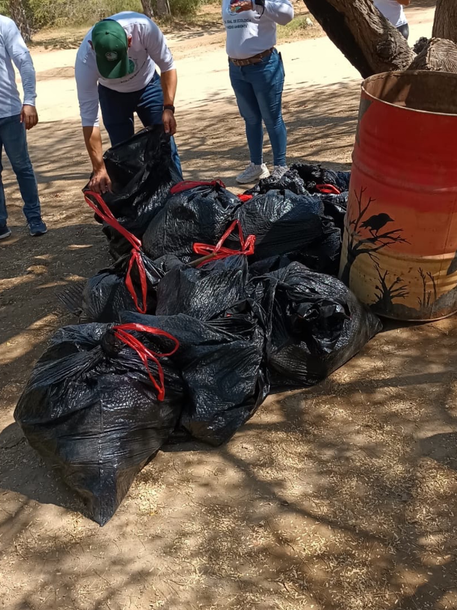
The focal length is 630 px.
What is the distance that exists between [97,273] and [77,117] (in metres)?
6.20

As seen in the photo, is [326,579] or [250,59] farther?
[250,59]

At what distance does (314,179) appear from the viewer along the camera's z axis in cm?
387

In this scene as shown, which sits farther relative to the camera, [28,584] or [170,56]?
[170,56]

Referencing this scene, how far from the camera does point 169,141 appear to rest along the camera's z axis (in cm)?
377

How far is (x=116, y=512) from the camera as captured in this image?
226 centimetres

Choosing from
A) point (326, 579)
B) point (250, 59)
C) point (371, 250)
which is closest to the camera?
point (326, 579)

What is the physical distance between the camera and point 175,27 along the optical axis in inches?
800

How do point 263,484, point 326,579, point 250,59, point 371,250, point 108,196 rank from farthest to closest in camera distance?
1. point 250,59
2. point 108,196
3. point 371,250
4. point 263,484
5. point 326,579

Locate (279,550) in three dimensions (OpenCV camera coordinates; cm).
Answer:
(16, 79, 204)

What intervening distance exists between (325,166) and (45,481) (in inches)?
137

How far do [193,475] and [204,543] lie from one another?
32 centimetres

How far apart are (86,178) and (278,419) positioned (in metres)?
3.94

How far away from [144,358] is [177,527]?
0.63 meters

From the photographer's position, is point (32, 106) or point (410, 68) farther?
point (32, 106)

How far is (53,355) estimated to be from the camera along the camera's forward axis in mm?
2623

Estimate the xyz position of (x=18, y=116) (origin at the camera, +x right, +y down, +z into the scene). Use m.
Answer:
(-1.40, -1.26, 4.21)

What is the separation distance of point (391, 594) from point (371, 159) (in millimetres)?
1755

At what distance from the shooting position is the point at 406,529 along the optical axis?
6.71 ft

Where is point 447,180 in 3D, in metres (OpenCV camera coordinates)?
(0.93, -0.53, 2.61)

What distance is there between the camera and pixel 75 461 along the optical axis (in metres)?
2.27

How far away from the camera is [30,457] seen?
2563mm

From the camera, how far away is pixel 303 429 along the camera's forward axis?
2.53 m
